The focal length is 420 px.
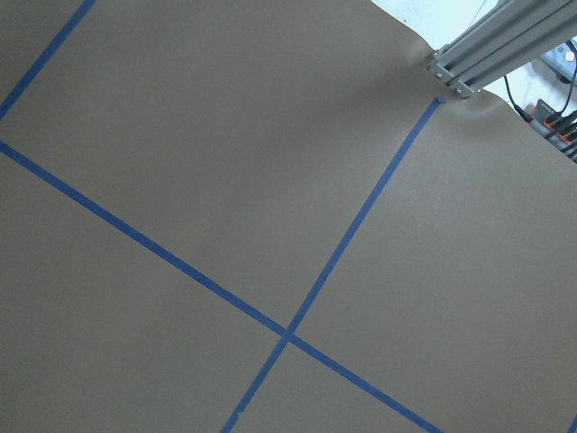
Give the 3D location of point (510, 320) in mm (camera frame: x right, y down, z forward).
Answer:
(286, 131, 540)

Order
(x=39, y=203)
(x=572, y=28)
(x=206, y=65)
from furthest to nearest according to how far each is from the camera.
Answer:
(x=206, y=65) > (x=39, y=203) > (x=572, y=28)

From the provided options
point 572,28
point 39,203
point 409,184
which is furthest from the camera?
point 409,184

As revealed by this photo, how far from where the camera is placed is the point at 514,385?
21.15 inches

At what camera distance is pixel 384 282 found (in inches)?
20.21

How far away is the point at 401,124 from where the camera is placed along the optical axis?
0.53 m

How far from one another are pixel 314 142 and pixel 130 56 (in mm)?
231

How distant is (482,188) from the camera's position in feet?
1.77

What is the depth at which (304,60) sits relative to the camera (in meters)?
0.51

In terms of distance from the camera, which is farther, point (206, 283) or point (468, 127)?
point (468, 127)

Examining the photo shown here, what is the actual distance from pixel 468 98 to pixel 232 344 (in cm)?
42.5

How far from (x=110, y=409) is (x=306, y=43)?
47.4 cm

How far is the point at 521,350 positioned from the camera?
54.1 cm

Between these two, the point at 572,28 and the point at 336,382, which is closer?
the point at 572,28

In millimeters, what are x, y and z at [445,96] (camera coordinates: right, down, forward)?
(200, -156, 535)

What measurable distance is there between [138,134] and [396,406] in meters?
0.44

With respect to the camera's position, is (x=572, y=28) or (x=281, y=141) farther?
(x=281, y=141)

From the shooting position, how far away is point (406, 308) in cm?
51.7

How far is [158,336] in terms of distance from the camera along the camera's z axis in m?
0.47

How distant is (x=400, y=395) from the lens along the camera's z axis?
1.676 ft

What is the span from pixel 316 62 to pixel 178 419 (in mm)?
443

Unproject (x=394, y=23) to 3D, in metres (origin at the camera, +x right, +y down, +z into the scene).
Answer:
(0.133, -0.246, 0.528)

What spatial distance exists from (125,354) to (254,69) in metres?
0.35
